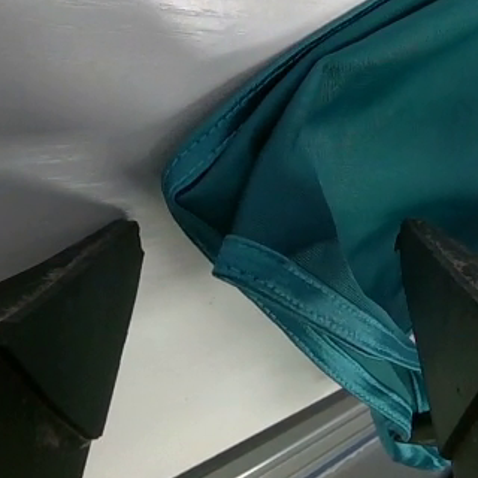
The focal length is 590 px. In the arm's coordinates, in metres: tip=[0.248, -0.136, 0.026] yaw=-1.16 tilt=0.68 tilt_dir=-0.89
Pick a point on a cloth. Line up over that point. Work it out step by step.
Cloth: pixel (441, 106)
Where the gripper would land: (268, 227)
Error right in the picture ≈ 0.090 m
Error up in the picture ≈ -0.013 m, ignoring height (the point only appears above the landing spot because of the viewpoint)
Picture right, in the arm's axes = (cos(yaw), sin(yaw)) = (cos(-1.16), sin(-1.16)) = (0.399, -0.917)
Picture up, in the arm's axes = (-sin(yaw), cos(yaw)) = (0.917, 0.399)
Move = error right × picture right + error up × picture up = 0.090 × (0.399, -0.917) + (-0.013) × (0.917, 0.399) = (0.024, -0.088) m
Target = tip + move = (0.248, -0.136) + (0.024, -0.088) = (0.272, -0.224) m
Length of the move = √(0.024² + (-0.088)²) = 0.091 m
Lined up before the move (within 0.02 m)? 0.091 ≥ 0.02, so no
